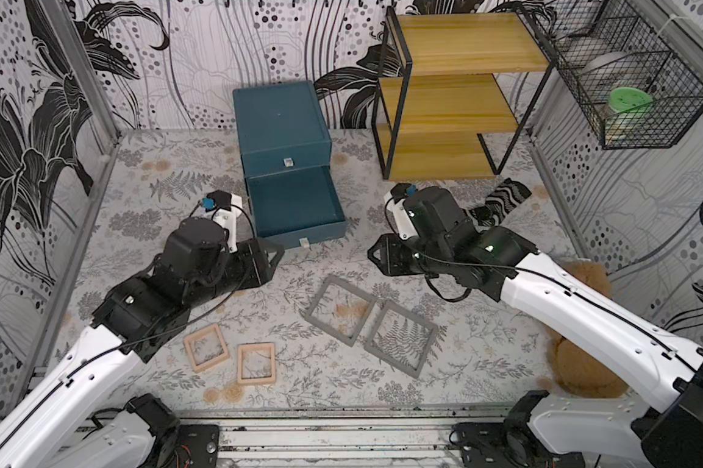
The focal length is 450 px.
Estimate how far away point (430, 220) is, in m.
0.604
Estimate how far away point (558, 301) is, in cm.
48.5
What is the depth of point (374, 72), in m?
1.127
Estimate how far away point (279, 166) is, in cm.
91.6
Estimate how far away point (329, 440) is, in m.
0.765
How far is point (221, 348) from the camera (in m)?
0.856
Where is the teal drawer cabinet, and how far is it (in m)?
(267, 116), 0.966 m
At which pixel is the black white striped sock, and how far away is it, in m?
(508, 192), 1.071 m
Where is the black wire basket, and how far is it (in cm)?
(631, 75), 91.1 cm
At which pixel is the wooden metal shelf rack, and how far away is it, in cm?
(439, 89), 107.5 cm
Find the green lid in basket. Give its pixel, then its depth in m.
(620, 99), 0.805 m
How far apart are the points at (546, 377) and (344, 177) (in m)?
0.590
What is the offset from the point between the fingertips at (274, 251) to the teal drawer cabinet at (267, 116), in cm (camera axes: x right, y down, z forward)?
-2.8, -24.9, 24.1
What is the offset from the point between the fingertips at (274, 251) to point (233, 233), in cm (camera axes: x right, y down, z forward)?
-5.3, -4.1, -8.4
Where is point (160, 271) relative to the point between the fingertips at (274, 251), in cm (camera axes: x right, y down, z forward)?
-12.4, -0.9, -18.9
